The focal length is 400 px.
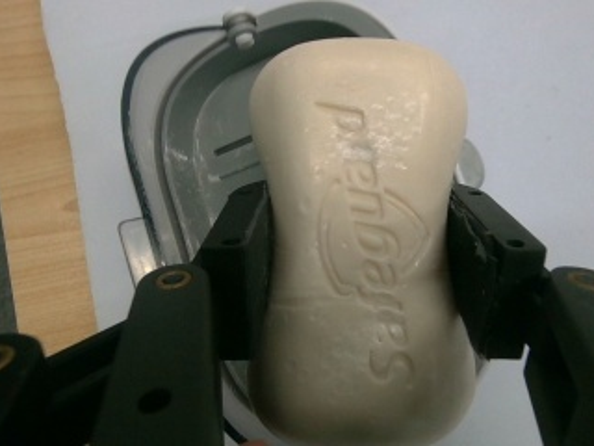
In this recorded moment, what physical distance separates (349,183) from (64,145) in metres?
0.161

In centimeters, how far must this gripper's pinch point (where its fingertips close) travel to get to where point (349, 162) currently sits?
3.4

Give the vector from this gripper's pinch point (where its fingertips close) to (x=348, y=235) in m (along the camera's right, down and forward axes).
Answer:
(-0.004, 0.007, -0.033)

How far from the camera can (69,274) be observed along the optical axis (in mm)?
180

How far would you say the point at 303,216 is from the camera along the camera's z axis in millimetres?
76

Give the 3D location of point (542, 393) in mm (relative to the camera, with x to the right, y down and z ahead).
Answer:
(41, 28, 63)

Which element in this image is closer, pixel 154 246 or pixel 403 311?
pixel 403 311

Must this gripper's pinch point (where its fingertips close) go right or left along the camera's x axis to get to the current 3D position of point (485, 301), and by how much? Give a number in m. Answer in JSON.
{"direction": "right", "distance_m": 0.020}

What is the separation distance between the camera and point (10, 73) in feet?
0.629

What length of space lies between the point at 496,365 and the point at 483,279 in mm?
103

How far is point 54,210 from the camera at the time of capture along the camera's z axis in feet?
0.603

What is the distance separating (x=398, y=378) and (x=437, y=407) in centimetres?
1.0

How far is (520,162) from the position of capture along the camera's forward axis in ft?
0.520

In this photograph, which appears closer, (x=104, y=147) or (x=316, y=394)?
(x=316, y=394)

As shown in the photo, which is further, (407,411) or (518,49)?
(518,49)

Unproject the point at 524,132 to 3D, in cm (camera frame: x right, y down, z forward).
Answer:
(9.5, -3.8, 16.0)

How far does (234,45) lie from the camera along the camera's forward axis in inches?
4.87

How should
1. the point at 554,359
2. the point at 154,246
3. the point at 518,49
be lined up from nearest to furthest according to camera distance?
1. the point at 554,359
2. the point at 154,246
3. the point at 518,49

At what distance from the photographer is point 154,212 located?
0.358 feet

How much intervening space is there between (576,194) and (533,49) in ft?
0.213

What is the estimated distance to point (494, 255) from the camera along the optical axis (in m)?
0.067

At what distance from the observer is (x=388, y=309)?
72mm

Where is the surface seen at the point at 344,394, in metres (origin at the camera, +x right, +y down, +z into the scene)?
(0.009, 0.031, 0.071)

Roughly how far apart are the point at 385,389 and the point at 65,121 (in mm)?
169

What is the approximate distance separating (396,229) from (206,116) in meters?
0.087

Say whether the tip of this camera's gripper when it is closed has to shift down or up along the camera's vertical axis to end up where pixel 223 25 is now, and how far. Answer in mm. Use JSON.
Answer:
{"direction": "up", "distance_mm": 54}

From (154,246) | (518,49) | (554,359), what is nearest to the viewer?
(554,359)
